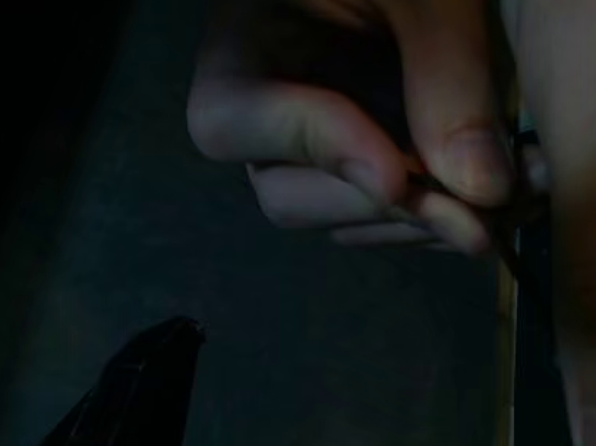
> Does the camera see the point at [432, 445] at a greater distance than the point at [114, 247]? (yes/no)
yes
> Does the camera see the point at [21, 280] at a greater distance than the point at [125, 236]? (yes/no)
no
> What's the camera depth reading for the point at [252, 380]? [m] Reply in plain English.
Its depth is about 0.560 m.
> what is distance of the point at [82, 165] to the camera
[m] Reply in plain English.
The camera is 0.498 m from the point at [82, 165].
